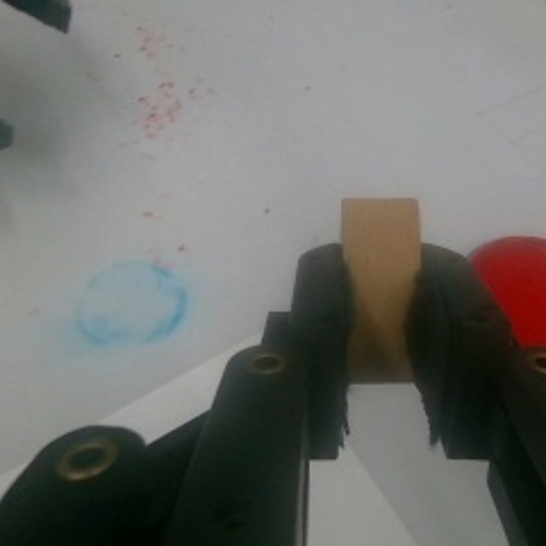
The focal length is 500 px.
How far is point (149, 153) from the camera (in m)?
0.278
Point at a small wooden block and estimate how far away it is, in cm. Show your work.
Location: (381, 274)
Edge pixels: (382, 199), (382, 383)
Size in pixels = 383 - 199 = 184 px
Physical size: about 3.9 cm
Distance from the camera = focal length * physical size / size in pixels = 500 * 3.9 / 184 = 10.6 cm
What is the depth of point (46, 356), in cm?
21.1
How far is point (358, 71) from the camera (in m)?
0.334
